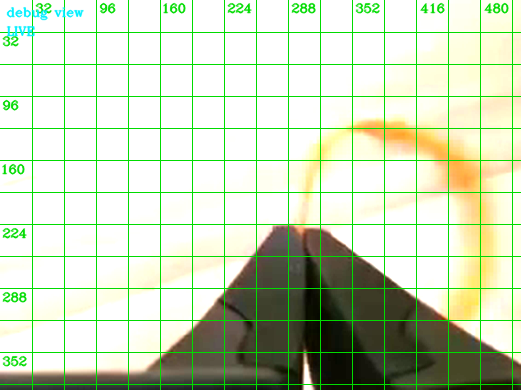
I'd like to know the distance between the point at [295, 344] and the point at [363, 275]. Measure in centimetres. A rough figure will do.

2

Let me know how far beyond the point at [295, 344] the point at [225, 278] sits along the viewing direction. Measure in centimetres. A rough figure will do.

7

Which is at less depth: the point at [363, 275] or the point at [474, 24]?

point at [363, 275]

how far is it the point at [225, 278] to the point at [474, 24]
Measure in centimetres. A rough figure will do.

9

